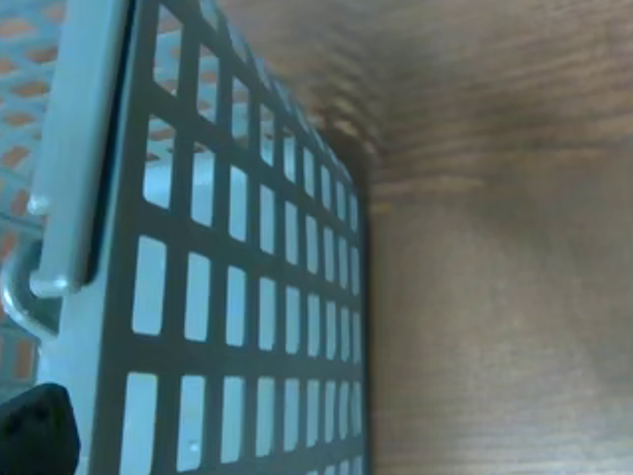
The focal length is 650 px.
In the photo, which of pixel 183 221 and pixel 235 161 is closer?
pixel 183 221

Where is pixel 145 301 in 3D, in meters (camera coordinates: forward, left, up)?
(0.183, 0.045, -0.017)

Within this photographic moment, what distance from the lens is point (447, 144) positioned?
405 millimetres

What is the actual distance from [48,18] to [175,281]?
176mm

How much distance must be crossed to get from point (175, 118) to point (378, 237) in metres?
0.233

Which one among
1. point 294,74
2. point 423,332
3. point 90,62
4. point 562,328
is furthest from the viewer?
point 294,74

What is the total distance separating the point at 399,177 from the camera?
0.415m

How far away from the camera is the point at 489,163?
0.390 m

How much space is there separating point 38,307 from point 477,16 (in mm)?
359

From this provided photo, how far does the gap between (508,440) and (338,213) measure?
0.512ft

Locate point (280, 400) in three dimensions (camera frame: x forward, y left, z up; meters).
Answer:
(0.251, 0.013, -0.061)

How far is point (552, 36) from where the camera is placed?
388 mm

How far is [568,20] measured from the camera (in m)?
0.386

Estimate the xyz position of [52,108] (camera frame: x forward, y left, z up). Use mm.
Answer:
(146, 57, 28)

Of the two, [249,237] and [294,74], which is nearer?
[249,237]

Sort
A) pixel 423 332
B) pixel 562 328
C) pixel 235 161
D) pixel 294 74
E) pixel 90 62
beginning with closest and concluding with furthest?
1. pixel 90 62
2. pixel 235 161
3. pixel 562 328
4. pixel 423 332
5. pixel 294 74

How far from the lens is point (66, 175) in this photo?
0.140 m

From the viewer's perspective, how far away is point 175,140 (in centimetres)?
19.8

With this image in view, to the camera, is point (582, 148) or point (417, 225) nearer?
point (582, 148)

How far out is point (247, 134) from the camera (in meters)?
0.245

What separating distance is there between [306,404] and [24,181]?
0.278 m

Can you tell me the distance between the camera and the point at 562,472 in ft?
1.104

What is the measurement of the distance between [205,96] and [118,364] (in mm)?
99
